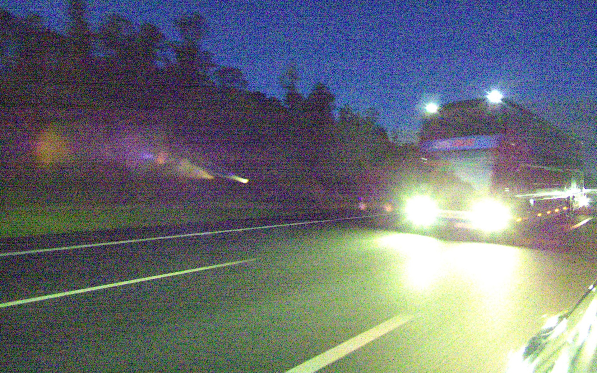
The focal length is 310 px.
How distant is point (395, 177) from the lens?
3092cm

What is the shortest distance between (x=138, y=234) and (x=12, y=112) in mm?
15222

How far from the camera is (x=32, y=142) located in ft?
53.2

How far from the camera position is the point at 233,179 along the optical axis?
1952 centimetres

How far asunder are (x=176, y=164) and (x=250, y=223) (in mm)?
9000

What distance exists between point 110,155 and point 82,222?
7025 millimetres

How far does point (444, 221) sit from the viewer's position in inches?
368

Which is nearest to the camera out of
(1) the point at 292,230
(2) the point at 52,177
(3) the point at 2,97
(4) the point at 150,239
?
(4) the point at 150,239

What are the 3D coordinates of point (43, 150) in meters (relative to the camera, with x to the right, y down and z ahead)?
(-12.85, -1.58, 15.78)

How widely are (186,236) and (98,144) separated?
12922 millimetres

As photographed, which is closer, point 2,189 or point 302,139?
point 2,189

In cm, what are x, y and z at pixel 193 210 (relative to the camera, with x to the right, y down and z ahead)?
(-464, 122, 1419)

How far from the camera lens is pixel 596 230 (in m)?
10.4

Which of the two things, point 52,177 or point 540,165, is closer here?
point 540,165

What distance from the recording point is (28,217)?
403 inches

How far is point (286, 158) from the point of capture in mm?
27048

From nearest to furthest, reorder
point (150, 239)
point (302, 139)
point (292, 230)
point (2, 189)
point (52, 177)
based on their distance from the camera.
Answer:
point (150, 239) < point (292, 230) < point (2, 189) < point (52, 177) < point (302, 139)

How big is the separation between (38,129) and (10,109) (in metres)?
2.02

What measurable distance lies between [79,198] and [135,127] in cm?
1011

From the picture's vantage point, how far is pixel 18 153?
49.0 ft

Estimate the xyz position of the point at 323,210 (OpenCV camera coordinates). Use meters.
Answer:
(1.82, 1.66, 19.09)

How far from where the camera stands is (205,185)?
60.4 ft

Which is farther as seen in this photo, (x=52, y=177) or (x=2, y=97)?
(x=2, y=97)
